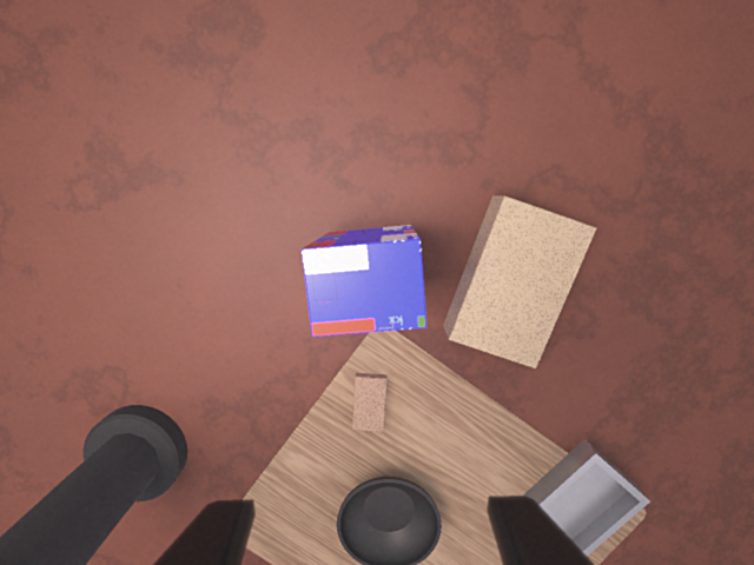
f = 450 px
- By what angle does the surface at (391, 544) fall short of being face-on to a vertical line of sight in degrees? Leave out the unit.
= 36
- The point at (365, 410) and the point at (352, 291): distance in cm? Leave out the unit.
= 18
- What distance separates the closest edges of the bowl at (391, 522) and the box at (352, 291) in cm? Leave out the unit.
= 17
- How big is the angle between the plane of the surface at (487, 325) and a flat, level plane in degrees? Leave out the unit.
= 0
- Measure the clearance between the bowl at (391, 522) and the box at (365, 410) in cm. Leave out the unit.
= 4
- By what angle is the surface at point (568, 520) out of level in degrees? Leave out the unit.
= 0
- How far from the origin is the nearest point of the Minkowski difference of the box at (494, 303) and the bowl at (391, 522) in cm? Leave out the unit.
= 14
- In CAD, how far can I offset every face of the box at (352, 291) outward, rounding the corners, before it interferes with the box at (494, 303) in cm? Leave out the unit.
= 4
